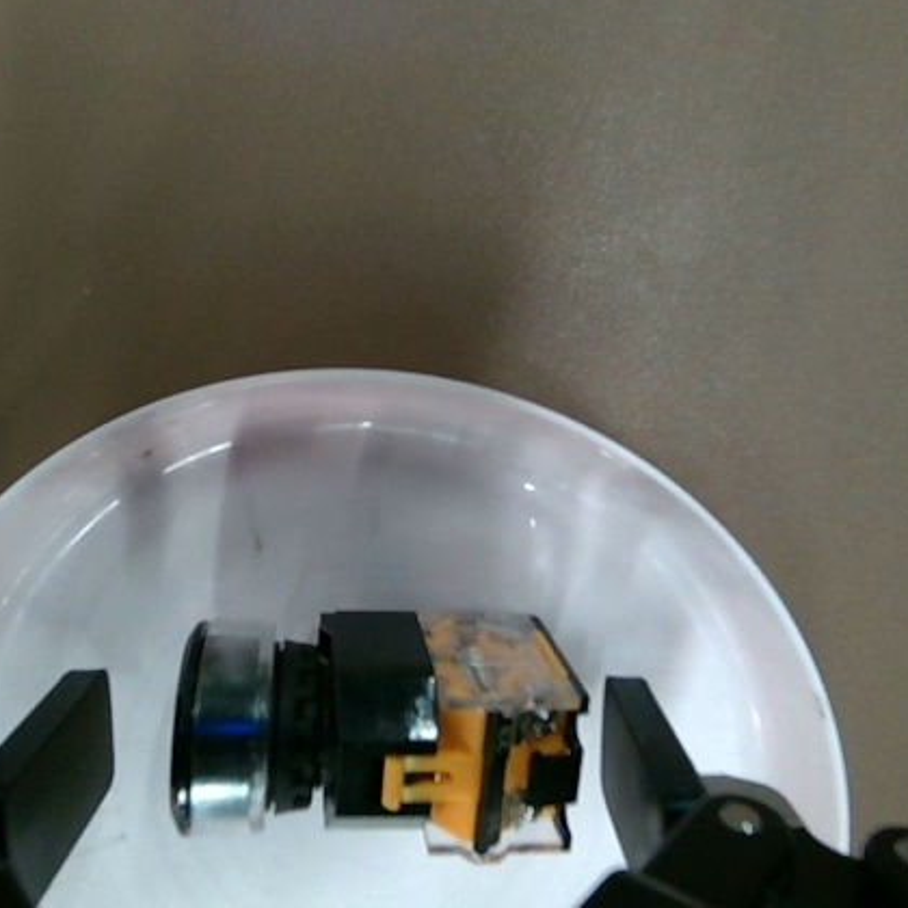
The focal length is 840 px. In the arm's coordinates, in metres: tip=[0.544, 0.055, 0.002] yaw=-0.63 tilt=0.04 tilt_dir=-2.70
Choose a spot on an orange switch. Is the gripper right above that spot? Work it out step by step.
Orange switch: pixel (448, 738)
Going straight down, the gripper lands at: (365, 697)
Gap right in the image ≈ 0.016 m
Gap up in the image ≈ 0.008 m, after correcting for the viewing angle (in raw pixels, the point is below the landing spot)
Image right, in the arm's axes = (cos(yaw), sin(yaw)) = (cos(-0.63), sin(-0.63)) = (0.808, -0.589)
Image up, in the arm's axes = (-sin(yaw), cos(yaw)) = (0.589, 0.808)
Move = gap right × image right + gap up × image up = 0.016 × (0.808, -0.589) + 0.008 × (0.589, 0.808) = (0.018, -0.003) m
Goal = tip + move = (0.544, 0.055) + (0.018, -0.003) = (0.562, 0.052) m
Length of the move = √(0.018² + (-0.003)²) = 0.018 m
Lined up (within 0.02 m)? 0.018 < 0.02, so yes
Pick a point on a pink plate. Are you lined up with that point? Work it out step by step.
Pink plate: pixel (372, 444)
Going straight down, the gripper lands at: (365, 697)
Gap right in the image ≈ 0.003 m
Gap up in the image ≈ 0.050 m
Image right, in the arm's axes = (cos(yaw), sin(yaw)) = (cos(-0.63), sin(-0.63)) = (0.808, -0.589)
Image up, in the arm's axes = (-sin(yaw), cos(yaw)) = (0.589, 0.808)
Move = gap right × image right + gap up × image up = 0.003 × (0.808, -0.589) + 0.050 × (0.589, 0.808) = (0.032, 0.039) m
Goal = tip + move = (0.544, 0.055) + (0.032, 0.039) = (0.576, 0.094) m
Length of the move = √(0.032² + 0.039²) = 0.050 m
Lined up (within 0.02 m)? 0.050 ≥ 0.02, so no
